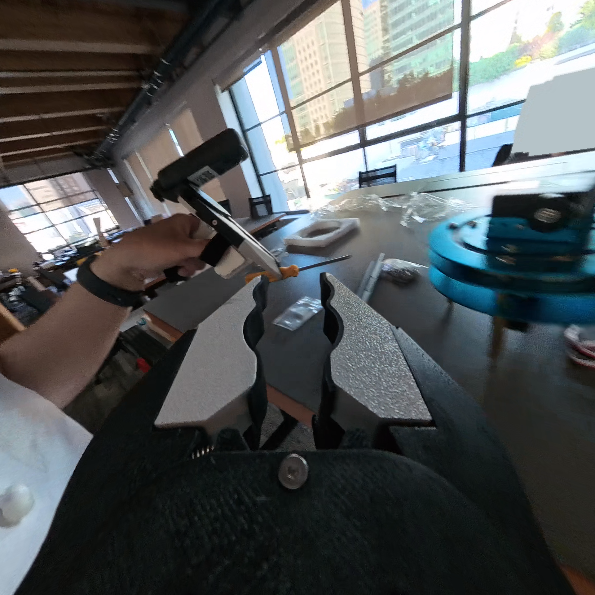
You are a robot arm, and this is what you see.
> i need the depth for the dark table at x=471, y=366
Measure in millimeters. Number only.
172
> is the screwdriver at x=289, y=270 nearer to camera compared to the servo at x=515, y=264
no
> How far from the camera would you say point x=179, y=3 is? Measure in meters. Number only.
2.819
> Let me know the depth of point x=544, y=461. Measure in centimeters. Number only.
11.9
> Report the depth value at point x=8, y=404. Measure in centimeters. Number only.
18.1
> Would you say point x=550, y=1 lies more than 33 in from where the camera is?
yes
